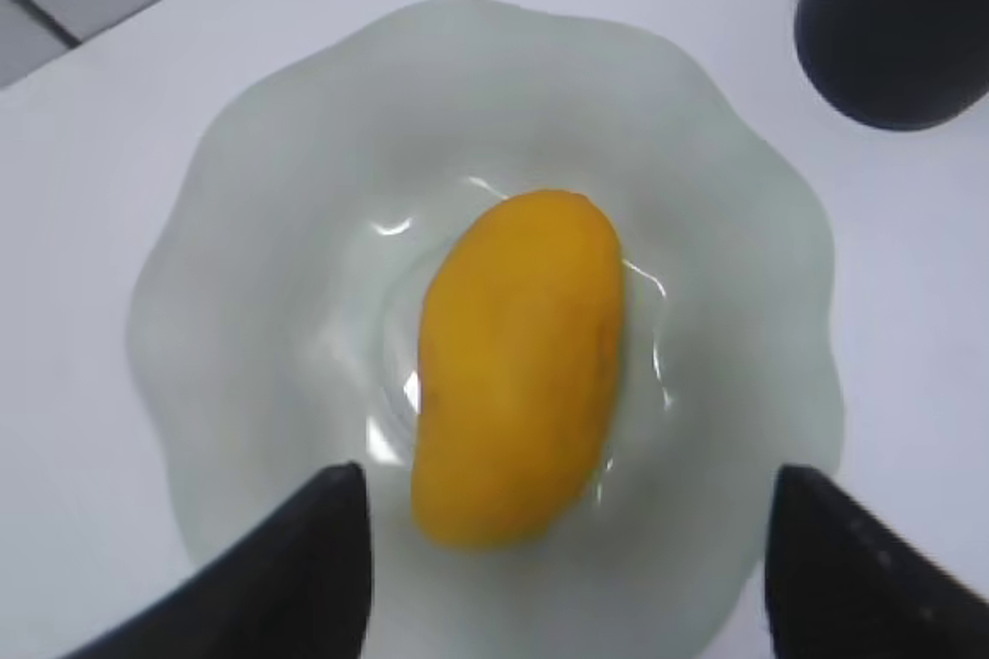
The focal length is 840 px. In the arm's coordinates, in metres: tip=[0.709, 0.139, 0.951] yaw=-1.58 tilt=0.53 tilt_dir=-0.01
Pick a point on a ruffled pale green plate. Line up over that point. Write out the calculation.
Ruffled pale green plate: pixel (259, 249)
Where the gripper would land: (555, 479)
Error right in the image ≈ -0.096 m
Error up in the image ≈ 0.071 m
Image right, in the arm's axes = (cos(yaw), sin(yaw)) = (cos(-1.58), sin(-1.58)) = (-0.009, -1.000)
Image up, in the arm's axes = (-sin(yaw), cos(yaw)) = (1.000, -0.009)
Move = error right · image right + error up · image up = -0.096 · (-0.009, -1.000) + 0.071 · (1.000, -0.009) = (0.072, 0.095) m
Goal = tip + move = (0.709, 0.139) + (0.072, 0.095) = (0.781, 0.234) m
Distance to move = √(0.072² + 0.095²) = 0.119 m
Already lined up (within 0.02 m)? 0.119 ≥ 0.02, so no
